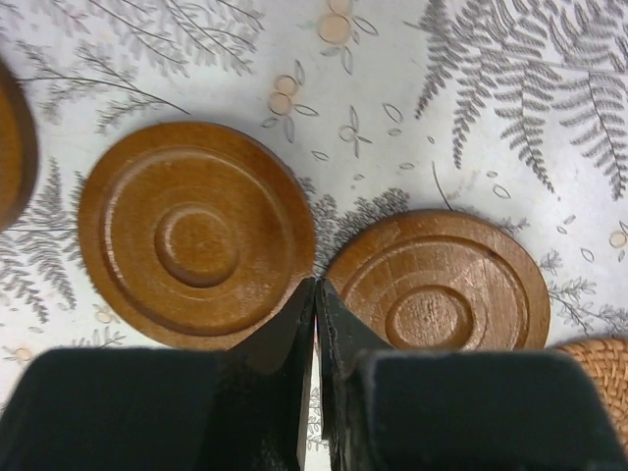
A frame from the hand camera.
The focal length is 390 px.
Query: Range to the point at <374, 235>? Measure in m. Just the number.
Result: 0.167
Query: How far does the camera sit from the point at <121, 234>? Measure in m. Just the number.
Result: 0.175
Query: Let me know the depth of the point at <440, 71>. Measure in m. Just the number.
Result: 0.156
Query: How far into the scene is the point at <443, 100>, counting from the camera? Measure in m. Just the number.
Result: 0.159
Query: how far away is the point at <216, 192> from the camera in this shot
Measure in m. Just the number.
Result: 0.167
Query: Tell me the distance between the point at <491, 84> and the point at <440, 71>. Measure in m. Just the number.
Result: 0.022
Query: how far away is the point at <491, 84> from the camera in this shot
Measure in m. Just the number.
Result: 0.156
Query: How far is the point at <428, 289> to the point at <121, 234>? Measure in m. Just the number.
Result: 0.143
